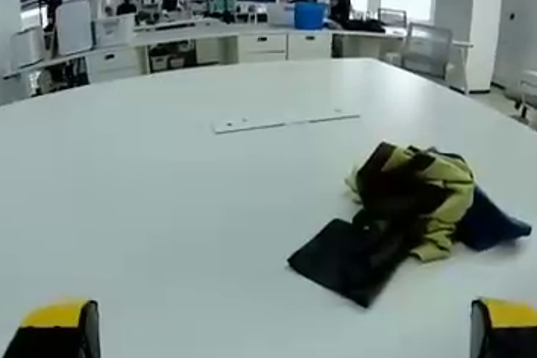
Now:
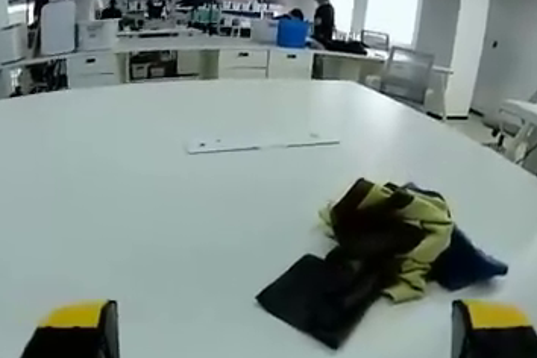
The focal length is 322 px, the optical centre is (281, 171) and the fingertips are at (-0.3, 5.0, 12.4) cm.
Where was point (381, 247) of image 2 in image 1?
[405, 208]
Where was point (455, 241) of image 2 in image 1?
[478, 201]
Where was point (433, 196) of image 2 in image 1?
[454, 158]
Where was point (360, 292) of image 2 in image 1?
[386, 251]
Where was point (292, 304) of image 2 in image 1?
[321, 265]
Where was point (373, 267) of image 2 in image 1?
[399, 227]
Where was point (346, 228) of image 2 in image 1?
[371, 192]
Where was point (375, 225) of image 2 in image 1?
[399, 188]
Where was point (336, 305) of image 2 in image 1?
[364, 264]
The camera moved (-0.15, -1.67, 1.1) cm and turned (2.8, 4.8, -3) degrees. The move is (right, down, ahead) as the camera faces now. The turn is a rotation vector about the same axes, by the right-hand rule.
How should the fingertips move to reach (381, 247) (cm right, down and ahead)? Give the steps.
Match in image 1: (405, 208)
Lens distortion: too large to triangulate
Depth by eye ≈ 29.0 cm
Right of the camera ≈ 9.5 cm
Down from the camera ≈ 7.3 cm
From the fingertips = (right, down, depth) - fingertips = (9.5, 7.3, 29.0) - (-0.3, 5.0, 12.4) = (9.8, 2.3, 16.6) cm
Between the fingers? no
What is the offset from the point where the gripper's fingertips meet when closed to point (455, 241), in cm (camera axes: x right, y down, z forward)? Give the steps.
Match in image 1: (478, 201)
Lens distortion: too large to triangulate
Depth by eye ≈ 30.9 cm
Right of the camera ≈ 19.1 cm
Down from the camera ≈ 7.7 cm
From the fingertips = (right, down, depth) - fingertips = (19.1, 7.7, 30.9) - (-0.3, 5.0, 12.4) = (19.4, 2.7, 18.5) cm
Between the fingers? no
